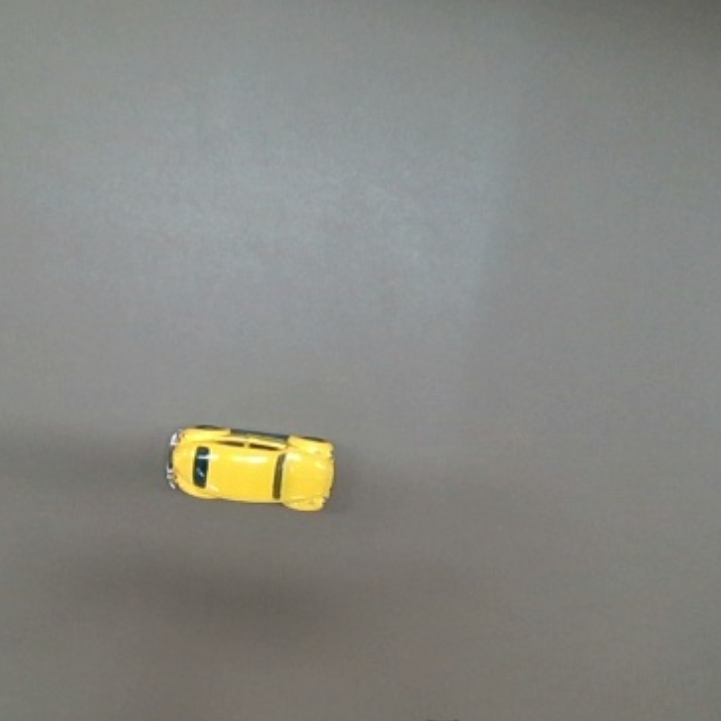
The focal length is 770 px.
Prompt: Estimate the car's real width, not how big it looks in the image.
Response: about 1.7 in

